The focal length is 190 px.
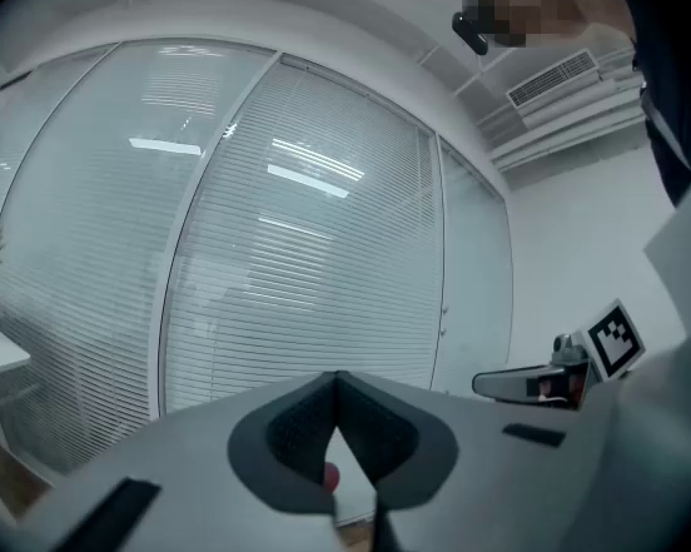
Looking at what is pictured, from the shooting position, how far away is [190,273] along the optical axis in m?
0.399

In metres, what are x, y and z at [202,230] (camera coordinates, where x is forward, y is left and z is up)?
(0.418, 0.377, 0.123)

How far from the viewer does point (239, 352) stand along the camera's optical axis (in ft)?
1.415

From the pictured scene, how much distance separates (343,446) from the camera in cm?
50.2

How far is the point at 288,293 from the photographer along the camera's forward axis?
50.6 cm

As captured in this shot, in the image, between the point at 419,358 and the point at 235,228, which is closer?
the point at 235,228

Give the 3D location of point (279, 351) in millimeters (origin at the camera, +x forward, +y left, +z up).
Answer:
(477, 179, -206)

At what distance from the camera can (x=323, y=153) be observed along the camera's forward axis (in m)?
0.606

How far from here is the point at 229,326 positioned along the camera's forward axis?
0.429 metres

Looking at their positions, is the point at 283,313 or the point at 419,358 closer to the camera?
the point at 283,313

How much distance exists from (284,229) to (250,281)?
173 millimetres

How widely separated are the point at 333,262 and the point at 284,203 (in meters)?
0.231

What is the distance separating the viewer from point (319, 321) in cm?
53.6

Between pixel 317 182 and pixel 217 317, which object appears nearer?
pixel 217 317

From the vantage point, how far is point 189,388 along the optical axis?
1.171 feet

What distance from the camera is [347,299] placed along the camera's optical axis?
0.583 m

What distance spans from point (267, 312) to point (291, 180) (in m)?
0.404

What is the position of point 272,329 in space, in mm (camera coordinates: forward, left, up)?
(476, 197, -146)

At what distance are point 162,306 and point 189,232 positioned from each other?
204 millimetres

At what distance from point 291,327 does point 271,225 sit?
11.48 inches
